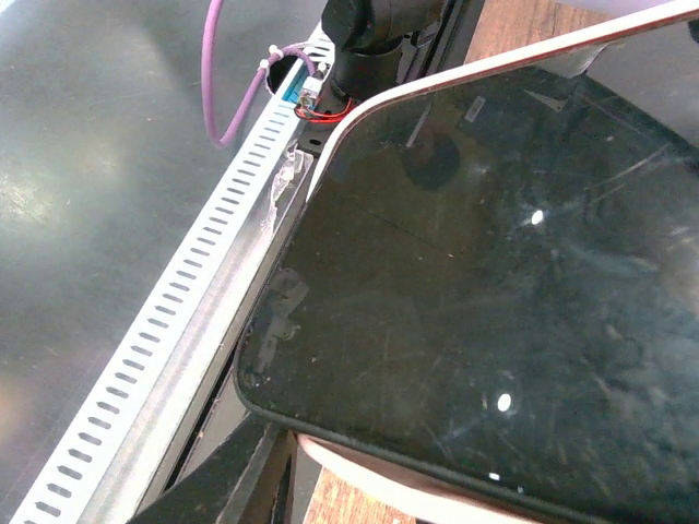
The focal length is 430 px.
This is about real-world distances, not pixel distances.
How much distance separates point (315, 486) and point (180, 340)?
144mm

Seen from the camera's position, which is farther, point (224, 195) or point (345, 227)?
point (224, 195)

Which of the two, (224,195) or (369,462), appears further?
(224,195)

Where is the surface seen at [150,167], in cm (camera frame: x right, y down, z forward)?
(-18.2, -8.7, 39.1)

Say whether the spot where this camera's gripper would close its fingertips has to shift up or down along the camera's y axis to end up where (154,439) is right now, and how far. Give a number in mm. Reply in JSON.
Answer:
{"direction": "down", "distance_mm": 88}

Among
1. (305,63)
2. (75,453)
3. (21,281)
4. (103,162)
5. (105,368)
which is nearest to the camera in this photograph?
(75,453)

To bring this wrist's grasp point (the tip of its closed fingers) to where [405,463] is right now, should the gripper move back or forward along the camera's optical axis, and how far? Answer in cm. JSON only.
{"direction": "back", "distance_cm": 3.0}

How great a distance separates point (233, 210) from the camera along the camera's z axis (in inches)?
14.69

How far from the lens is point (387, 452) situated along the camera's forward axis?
0.219ft

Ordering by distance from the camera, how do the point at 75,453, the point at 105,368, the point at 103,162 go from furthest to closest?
1. the point at 103,162
2. the point at 105,368
3. the point at 75,453

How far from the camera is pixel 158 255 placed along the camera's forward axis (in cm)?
35.2

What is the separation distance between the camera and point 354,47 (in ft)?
1.178

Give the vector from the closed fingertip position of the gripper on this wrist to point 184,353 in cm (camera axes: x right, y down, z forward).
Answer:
(-12.4, 3.4, 22.2)

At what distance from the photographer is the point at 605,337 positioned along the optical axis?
6.2cm

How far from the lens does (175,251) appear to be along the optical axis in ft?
1.163

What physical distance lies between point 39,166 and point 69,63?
0.136 metres

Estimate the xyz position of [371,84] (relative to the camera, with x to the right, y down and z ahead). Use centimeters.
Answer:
(2.3, -16.6, 39.7)

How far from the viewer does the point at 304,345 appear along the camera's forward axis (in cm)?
8.1

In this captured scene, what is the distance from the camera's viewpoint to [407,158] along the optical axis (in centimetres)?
8.9

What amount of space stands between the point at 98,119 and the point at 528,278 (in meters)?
0.461

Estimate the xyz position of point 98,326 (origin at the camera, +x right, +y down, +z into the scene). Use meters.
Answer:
(-0.190, 0.050, 0.324)

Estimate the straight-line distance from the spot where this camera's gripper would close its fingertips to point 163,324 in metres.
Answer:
0.272

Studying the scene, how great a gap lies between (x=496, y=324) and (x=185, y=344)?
295mm

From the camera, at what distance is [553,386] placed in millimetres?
61

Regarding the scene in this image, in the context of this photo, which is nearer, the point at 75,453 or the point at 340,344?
the point at 340,344

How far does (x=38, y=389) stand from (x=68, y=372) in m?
0.021

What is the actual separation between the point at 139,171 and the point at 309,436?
38.2 centimetres
